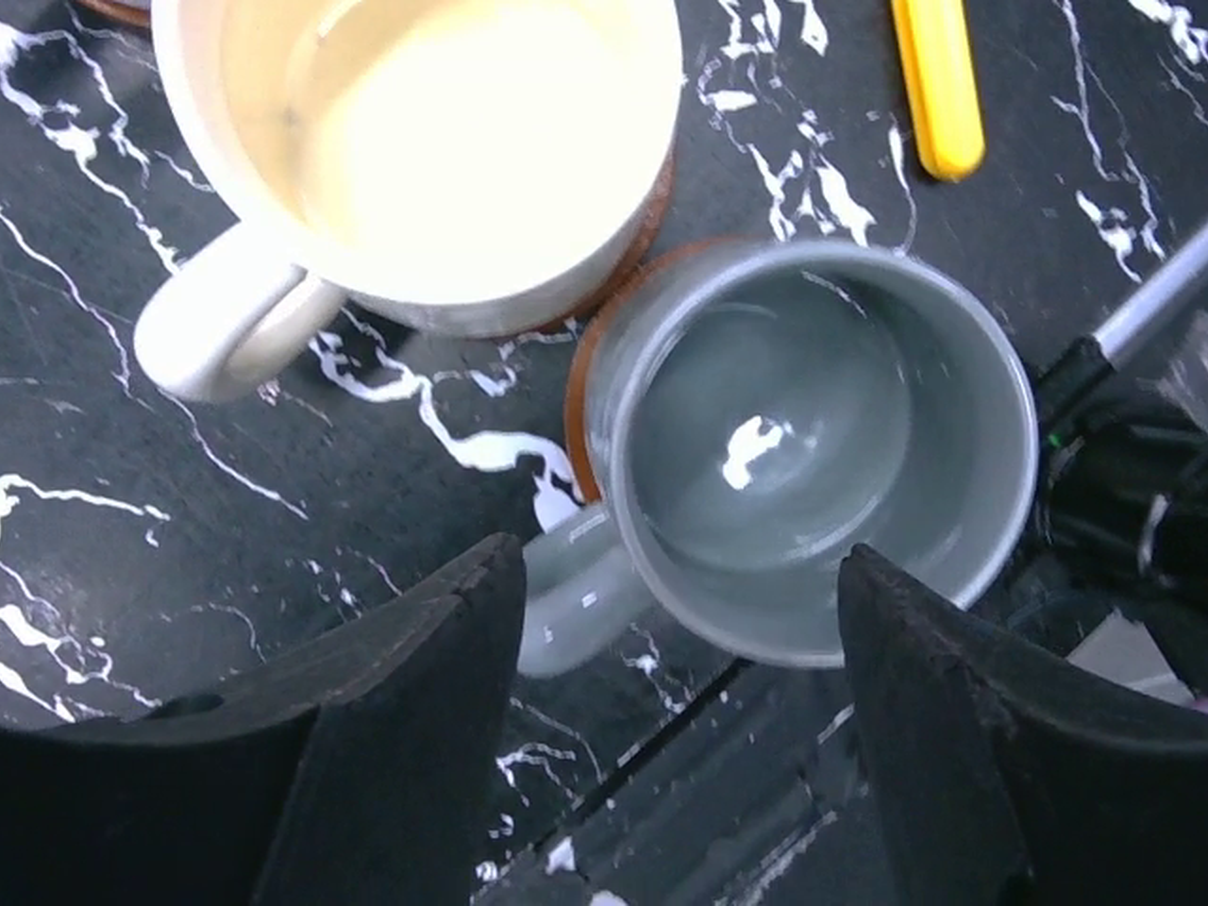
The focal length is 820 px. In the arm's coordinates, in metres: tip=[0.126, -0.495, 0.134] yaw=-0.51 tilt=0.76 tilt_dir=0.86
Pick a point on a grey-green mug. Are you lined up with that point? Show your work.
Grey-green mug: pixel (803, 401)
Going straight down, the gripper lands at: (662, 535)
Gap right in the picture ≈ 0.055 m
Gap up in the picture ≈ 0.022 m
Picture right, in the arm's axes = (cos(yaw), sin(yaw)) = (cos(-0.51), sin(-0.51)) = (0.873, -0.488)
Picture up, in the arm's axes = (-sin(yaw), cos(yaw)) = (0.488, 0.873)
Move = gap right · picture right + gap up · picture up = 0.055 · (0.873, -0.488) + 0.022 · (0.488, 0.873) = (0.059, -0.008) m
Goal = tip + move = (0.126, -0.495) + (0.059, -0.008) = (0.185, -0.503) m
Distance to move = √(0.059² + (-0.008)²) = 0.060 m
Lined up (within 0.02 m)? 0.060 ≥ 0.02, so no
